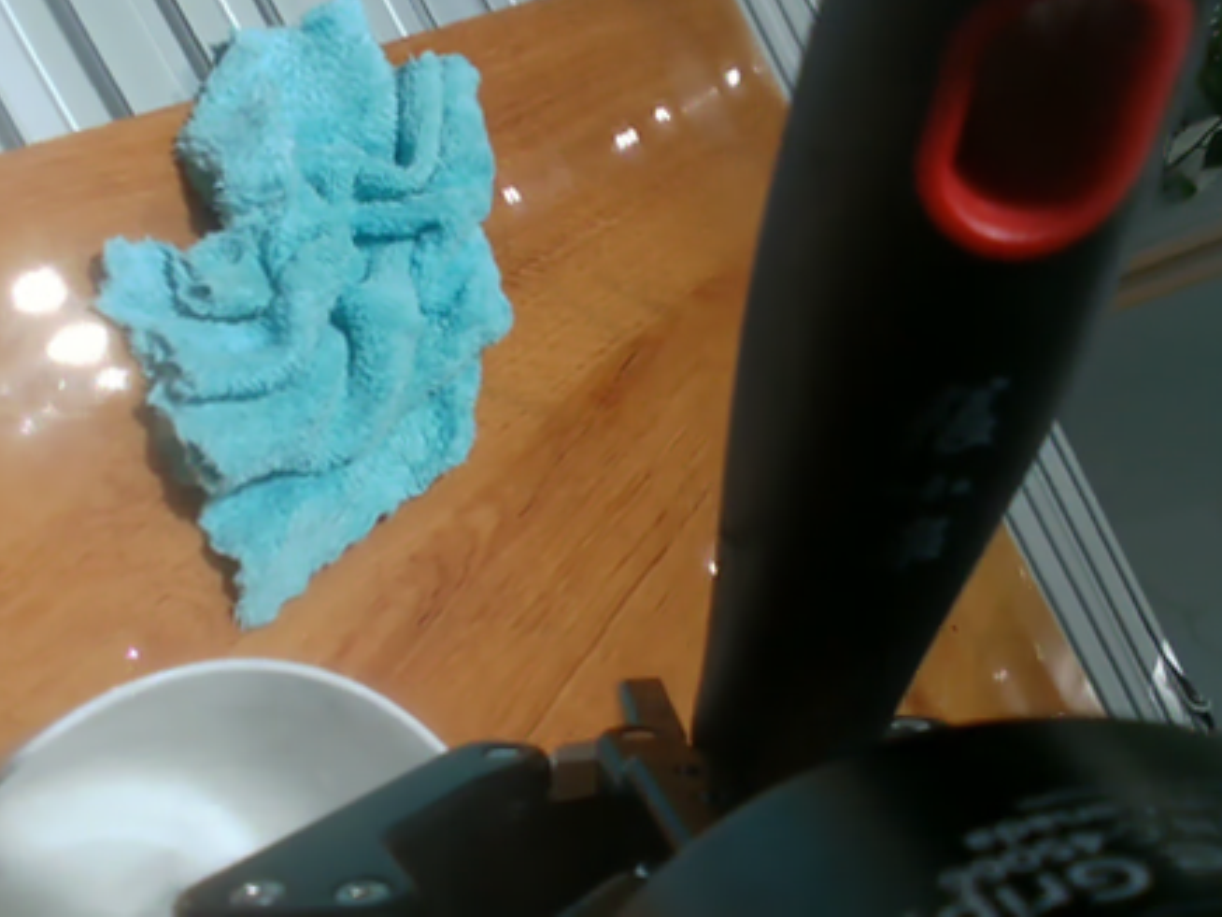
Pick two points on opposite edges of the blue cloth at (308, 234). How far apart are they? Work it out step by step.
Real size ≈ 16.9 cm
Opposite edges: (227, 53), (421, 488)
Size in the image = √((421 - 227)² + (488 - 53)²) = 476 px
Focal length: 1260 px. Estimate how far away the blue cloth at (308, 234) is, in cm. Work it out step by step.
Depth = focal length × real size / size in the image = 1260 × 16.9 / 476 = 44.7 cm
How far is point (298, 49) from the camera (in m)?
0.481
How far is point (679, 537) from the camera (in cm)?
57.7
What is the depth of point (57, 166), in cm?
40.1
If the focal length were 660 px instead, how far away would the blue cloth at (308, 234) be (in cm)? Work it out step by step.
Depth = focal length × real size / size in the image = 660 × 16.9 / 476 = 23.4 cm
